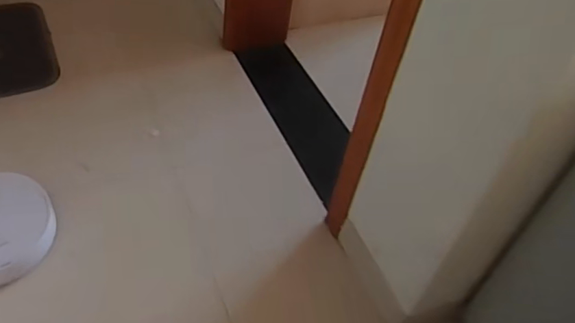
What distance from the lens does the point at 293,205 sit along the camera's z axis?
1.516m

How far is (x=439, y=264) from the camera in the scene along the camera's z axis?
111.9 centimetres

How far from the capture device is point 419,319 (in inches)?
48.25

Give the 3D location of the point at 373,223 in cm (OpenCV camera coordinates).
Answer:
(18.6, 14.0, 125.4)

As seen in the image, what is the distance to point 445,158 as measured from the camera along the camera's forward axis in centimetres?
100.6

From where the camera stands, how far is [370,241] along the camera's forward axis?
128.6 cm

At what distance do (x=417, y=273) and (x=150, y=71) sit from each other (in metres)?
1.143

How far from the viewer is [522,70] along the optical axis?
0.773m

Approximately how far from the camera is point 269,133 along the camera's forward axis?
1.626 meters

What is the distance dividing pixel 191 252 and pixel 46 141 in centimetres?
65.5

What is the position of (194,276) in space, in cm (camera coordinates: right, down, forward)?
(-23.5, 28.3, 128.0)

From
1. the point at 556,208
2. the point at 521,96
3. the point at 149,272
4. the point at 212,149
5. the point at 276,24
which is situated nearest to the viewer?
the point at 521,96

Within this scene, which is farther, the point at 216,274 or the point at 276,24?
the point at 276,24

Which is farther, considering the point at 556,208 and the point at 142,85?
the point at 142,85

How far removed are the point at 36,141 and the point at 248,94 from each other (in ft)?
2.337

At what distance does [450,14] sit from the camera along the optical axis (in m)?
0.862

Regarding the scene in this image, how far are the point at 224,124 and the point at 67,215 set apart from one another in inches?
22.01

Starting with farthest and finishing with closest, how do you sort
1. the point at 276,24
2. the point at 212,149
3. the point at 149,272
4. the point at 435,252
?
1. the point at 276,24
2. the point at 212,149
3. the point at 149,272
4. the point at 435,252

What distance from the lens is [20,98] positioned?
1653mm

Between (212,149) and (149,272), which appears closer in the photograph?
(149,272)

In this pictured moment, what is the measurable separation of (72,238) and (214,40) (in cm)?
99.6

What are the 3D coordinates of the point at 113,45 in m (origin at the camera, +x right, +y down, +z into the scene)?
(-0.665, -0.441, 1.880)

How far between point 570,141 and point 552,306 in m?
0.373
